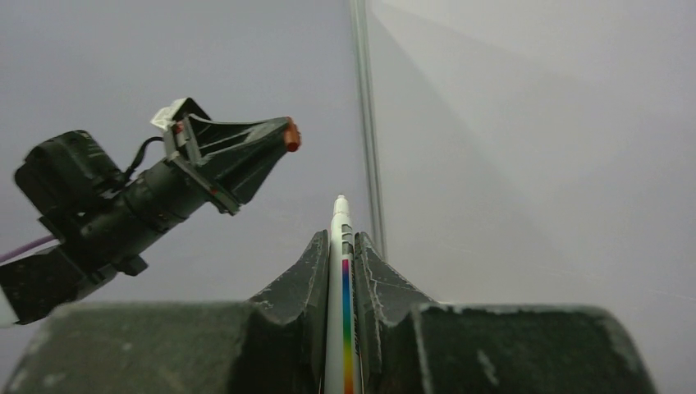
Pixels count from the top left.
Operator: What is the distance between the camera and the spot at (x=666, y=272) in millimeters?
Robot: 544
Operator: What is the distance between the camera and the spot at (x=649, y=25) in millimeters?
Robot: 511
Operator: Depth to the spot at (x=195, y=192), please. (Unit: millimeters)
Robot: 317
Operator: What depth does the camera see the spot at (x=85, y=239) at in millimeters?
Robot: 311
